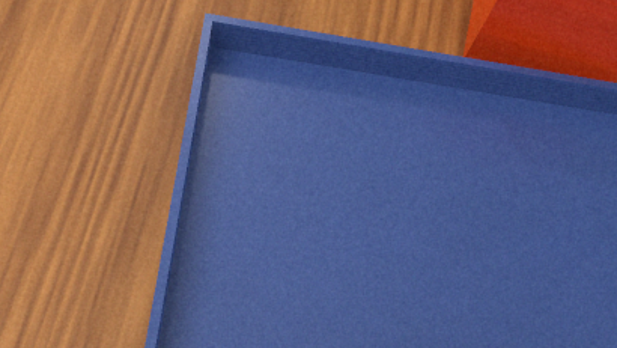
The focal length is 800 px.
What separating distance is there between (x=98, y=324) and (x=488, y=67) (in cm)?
15.9

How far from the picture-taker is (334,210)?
26.7 cm

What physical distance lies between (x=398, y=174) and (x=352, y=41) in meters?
0.049

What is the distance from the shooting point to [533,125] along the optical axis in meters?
0.298

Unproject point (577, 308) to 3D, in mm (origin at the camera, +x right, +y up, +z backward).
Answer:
(88, -44, -265)

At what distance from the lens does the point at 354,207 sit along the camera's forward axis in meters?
0.269

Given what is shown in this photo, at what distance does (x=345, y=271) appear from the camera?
0.258 metres

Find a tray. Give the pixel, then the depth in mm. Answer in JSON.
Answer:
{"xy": [455, 267], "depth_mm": 265}

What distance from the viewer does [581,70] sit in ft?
0.979

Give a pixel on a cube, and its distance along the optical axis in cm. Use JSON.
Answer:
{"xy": [574, 2], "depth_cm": 27.2}

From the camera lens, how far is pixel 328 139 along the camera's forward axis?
0.919 feet

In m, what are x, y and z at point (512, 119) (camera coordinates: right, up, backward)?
(0.074, 0.020, -0.297)

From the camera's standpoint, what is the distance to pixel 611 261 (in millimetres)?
276

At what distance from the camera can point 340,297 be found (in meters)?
0.253

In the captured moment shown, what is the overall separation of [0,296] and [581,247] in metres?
0.190
